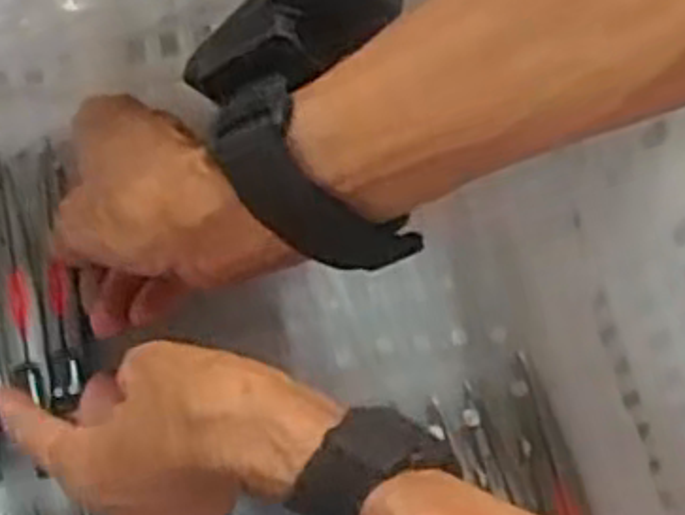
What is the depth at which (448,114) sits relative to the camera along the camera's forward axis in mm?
292

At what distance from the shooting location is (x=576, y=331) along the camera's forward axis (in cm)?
42.1

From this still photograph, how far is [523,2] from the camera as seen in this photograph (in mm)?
270

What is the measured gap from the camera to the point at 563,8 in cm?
26.6

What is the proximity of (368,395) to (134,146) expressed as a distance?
143 millimetres

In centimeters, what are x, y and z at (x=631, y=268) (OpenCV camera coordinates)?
(9.5, 0.4, 37.8)

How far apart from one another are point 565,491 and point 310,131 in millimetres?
194

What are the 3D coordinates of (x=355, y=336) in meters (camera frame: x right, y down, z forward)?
(0.005, 0.031, 0.437)

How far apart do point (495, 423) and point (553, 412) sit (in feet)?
0.074

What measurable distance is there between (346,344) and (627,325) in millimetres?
107

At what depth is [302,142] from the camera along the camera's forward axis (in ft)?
1.022

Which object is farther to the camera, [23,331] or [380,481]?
[23,331]

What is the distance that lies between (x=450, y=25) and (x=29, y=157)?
227mm

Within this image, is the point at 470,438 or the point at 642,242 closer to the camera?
the point at 642,242

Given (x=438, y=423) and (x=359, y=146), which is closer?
(x=359, y=146)

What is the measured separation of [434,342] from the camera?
0.442 m

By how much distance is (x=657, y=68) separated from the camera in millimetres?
264

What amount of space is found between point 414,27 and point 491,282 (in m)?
0.172

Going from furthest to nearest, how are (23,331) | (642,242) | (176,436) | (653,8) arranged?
1. (23,331)
2. (642,242)
3. (176,436)
4. (653,8)

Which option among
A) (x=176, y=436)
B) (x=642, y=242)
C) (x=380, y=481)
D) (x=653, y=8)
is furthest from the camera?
(x=642, y=242)

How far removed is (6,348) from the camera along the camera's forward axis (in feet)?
1.364

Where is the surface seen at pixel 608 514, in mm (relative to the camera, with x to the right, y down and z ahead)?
(99, 96, 417)

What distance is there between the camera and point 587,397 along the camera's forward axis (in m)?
0.420
